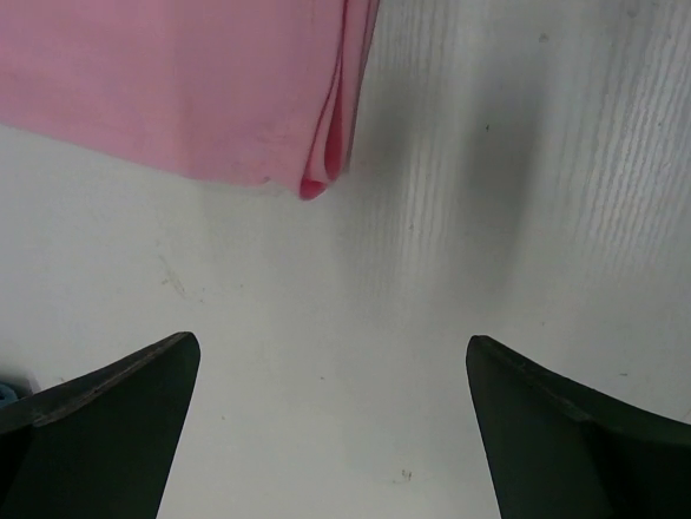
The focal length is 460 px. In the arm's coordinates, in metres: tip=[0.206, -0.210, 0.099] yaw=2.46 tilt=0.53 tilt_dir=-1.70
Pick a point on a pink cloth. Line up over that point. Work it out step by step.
Pink cloth: pixel (234, 91)
Going straight down, the gripper lands at: (389, 254)
Gap right in the image ≈ -0.070 m
Gap up in the image ≈ 0.072 m
Image right, in the arm's axes = (cos(yaw), sin(yaw)) = (cos(2.46), sin(2.46)) = (-0.777, 0.630)
Image up, in the arm's axes = (-sin(yaw), cos(yaw)) = (-0.630, -0.777)
Move = gap right × image right + gap up × image up = -0.070 × (-0.777, 0.630) + 0.072 × (-0.630, -0.777) = (0.009, -0.100) m
Target = tip + move = (0.206, -0.210) + (0.009, -0.100) = (0.215, -0.310) m
Distance to move = √(0.009² + (-0.100)²) = 0.100 m
Lined up already (within 0.02 m)? 0.100 ≥ 0.02, so no
